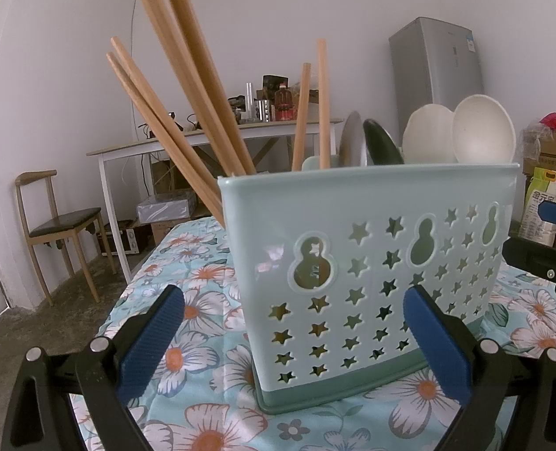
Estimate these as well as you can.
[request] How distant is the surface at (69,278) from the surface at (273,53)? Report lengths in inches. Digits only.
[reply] 91.2
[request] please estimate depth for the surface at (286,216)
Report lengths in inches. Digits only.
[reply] 4.0
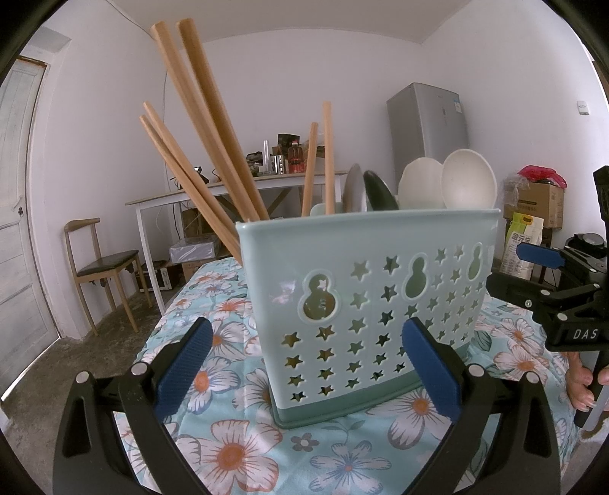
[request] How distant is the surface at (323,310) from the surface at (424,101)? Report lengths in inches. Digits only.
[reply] 87.6
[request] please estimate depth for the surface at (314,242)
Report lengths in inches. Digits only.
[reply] 4.0
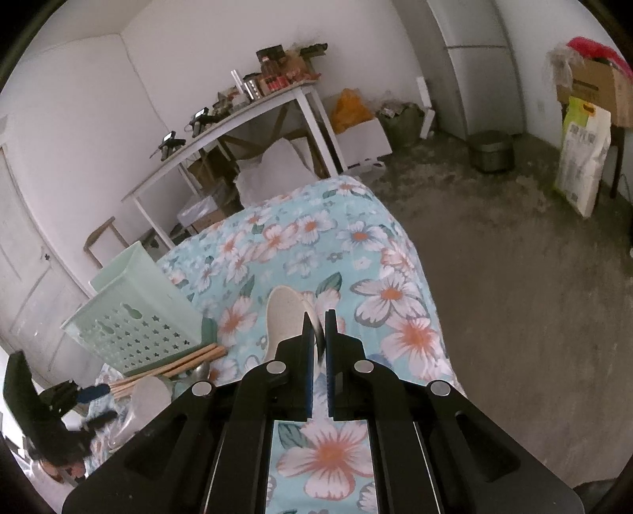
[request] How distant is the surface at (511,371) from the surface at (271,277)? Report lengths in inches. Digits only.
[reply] 27.2
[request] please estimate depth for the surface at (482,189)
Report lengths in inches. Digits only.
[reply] 41.6
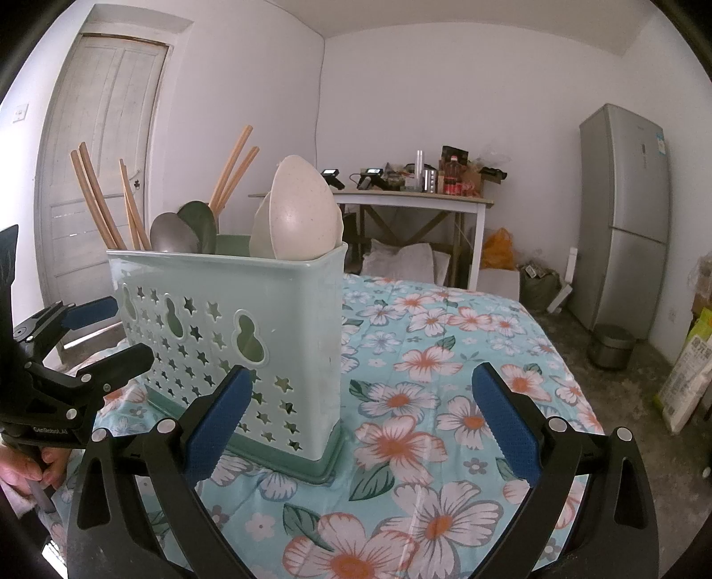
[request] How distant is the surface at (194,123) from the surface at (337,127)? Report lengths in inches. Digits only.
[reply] 55.4
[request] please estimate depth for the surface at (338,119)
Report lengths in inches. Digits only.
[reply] 87.7
